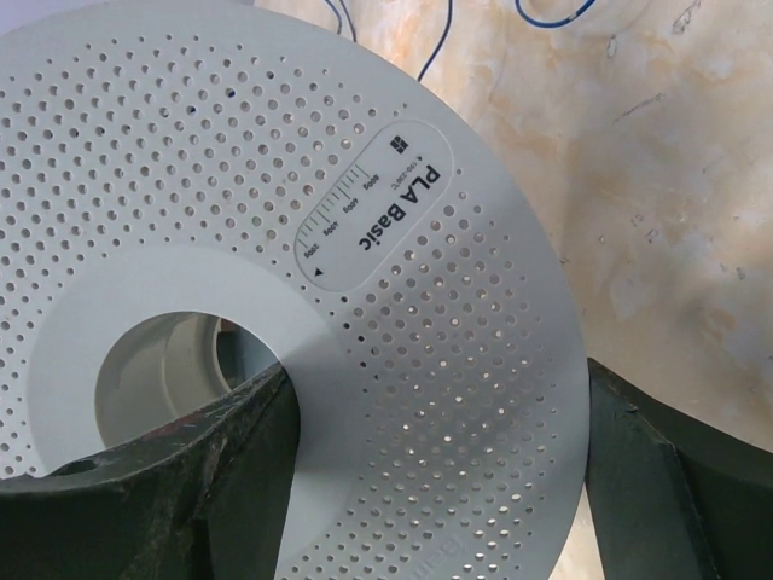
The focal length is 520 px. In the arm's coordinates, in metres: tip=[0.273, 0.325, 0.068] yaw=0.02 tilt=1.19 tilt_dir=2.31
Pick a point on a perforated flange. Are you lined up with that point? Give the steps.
Perforated flange: at (167, 126)
Where the gripper would land, going straight down: (586, 345)
Offset right in the image ≈ -0.015 m
Offset up in the image ≈ 0.061 m
Image right, in the arm's axes = (cos(yaw), sin(yaw)) = (cos(0.02), sin(0.02)) = (1.000, 0.020)
Image up, in the arm's axes = (-sin(yaw), cos(yaw)) = (-0.020, 1.000)
Move = offset right × image right + offset up × image up = -0.015 × (1.000, 0.020) + 0.061 × (-0.020, 1.000) = (-0.016, 0.061) m
Target = tip + move = (0.273, 0.325) + (-0.016, 0.061) = (0.257, 0.386) m
Length of the move = √((-0.016)² + 0.061²) = 0.063 m
Lined up (within 0.02 m)? 0.063 ≥ 0.02, so no
